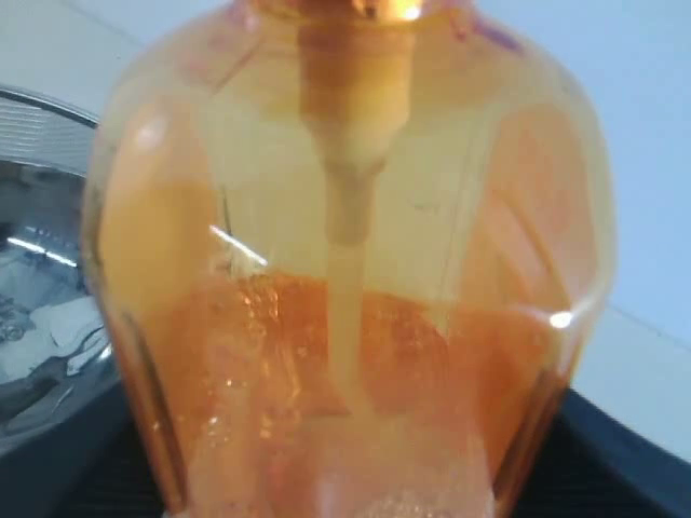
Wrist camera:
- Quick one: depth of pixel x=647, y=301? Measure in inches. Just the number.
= 18
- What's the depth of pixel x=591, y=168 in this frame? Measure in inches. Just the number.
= 16
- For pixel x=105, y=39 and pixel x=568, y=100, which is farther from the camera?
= pixel x=105, y=39
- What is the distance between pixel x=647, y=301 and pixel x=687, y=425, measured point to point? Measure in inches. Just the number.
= 4
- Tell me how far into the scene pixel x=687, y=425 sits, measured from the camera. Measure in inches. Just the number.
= 15
